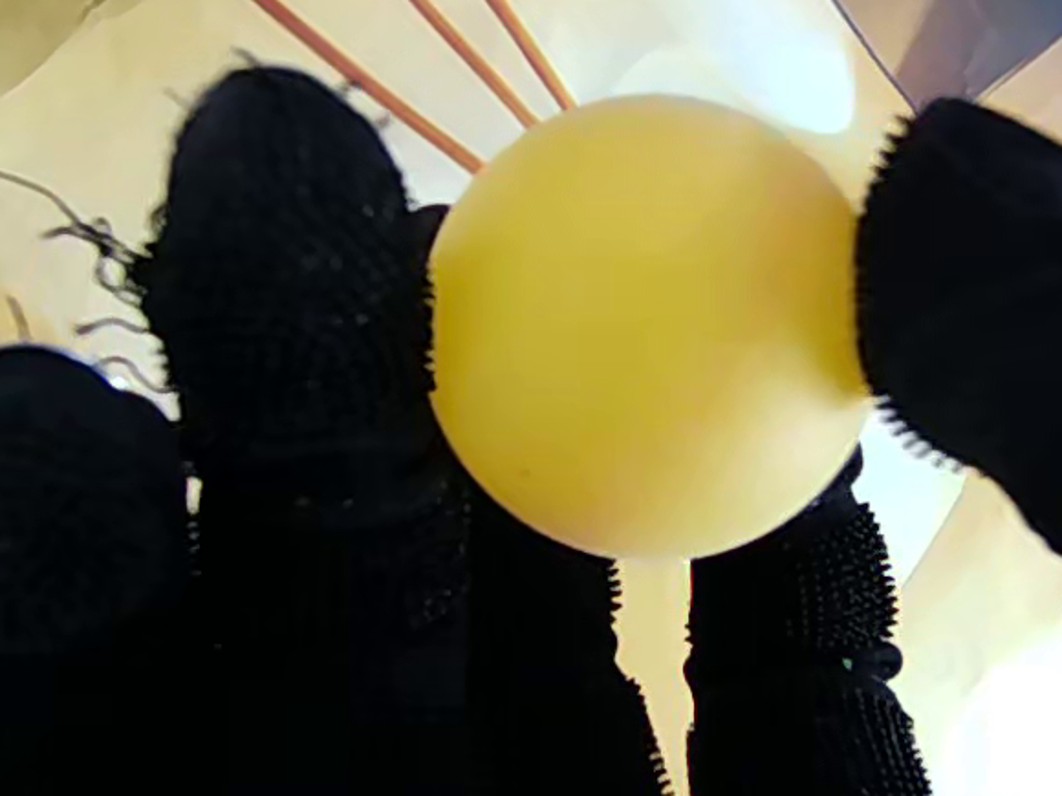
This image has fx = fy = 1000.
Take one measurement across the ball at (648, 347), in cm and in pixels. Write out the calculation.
Actual span ≈ 4.6 cm
Edges: (634, 98), (660, 557)
Span in the image = √((660 − 634)² + (557 − 98)²) = 460 px
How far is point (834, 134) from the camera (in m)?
0.724
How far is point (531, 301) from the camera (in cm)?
9.2
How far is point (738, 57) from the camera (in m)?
0.703
